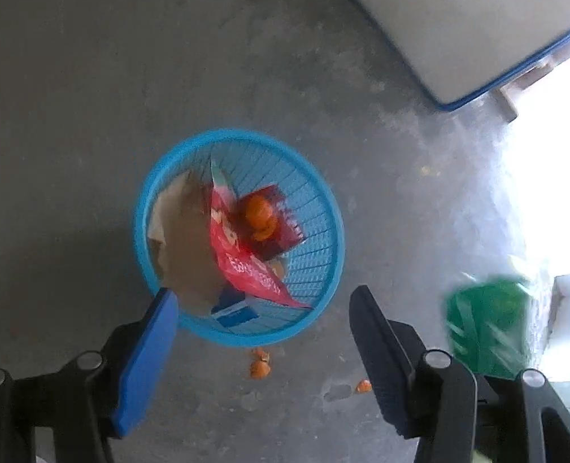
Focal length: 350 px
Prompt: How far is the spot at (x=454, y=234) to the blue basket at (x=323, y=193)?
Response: 0.636 meters.

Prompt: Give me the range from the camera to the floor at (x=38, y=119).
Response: 0.484 meters.

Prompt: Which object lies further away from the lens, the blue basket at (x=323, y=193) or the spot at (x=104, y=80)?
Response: The spot at (x=104, y=80).

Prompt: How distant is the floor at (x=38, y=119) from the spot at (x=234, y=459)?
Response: 0.688 meters.

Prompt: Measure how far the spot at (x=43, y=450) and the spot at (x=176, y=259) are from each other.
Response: 0.397 meters.

